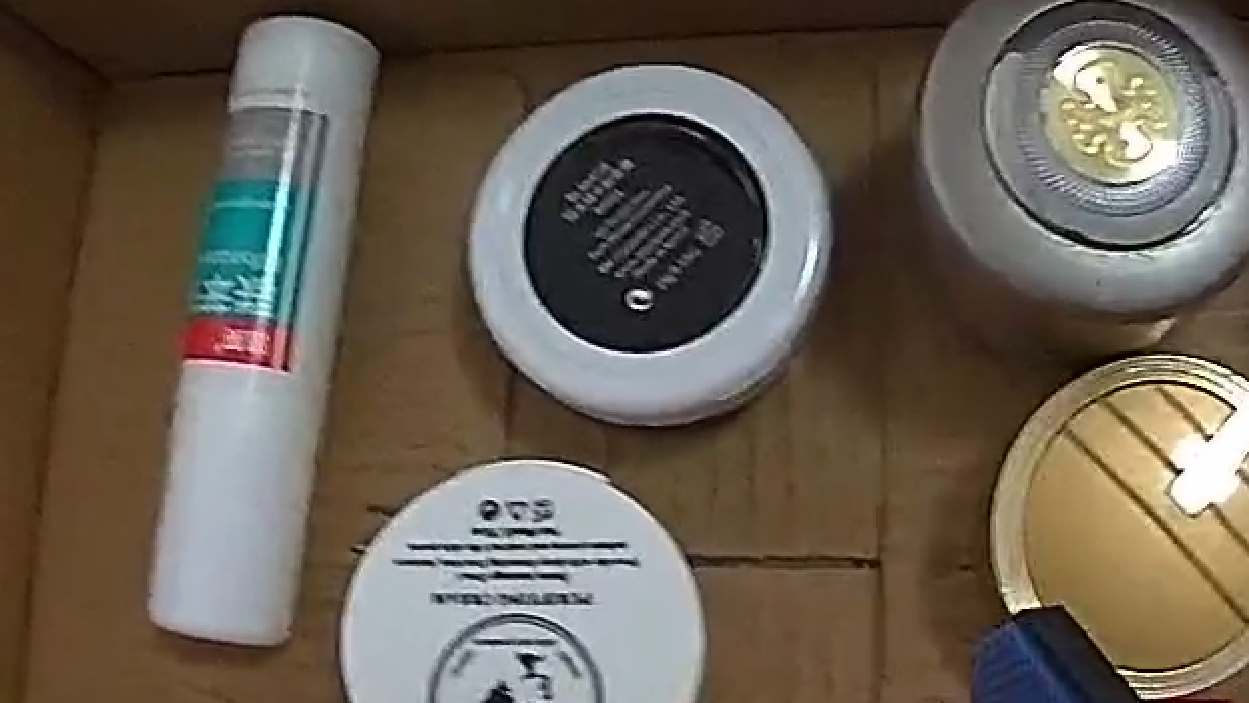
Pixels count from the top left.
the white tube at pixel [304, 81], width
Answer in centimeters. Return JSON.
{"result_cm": 3}
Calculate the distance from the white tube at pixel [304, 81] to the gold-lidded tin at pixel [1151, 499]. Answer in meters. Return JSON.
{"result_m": 0.20}
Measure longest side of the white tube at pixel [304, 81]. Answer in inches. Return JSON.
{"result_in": 5}
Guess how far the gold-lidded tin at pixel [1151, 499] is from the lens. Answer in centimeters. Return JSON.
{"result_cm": 20}
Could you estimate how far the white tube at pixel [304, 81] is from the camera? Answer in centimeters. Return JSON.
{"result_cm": 27}
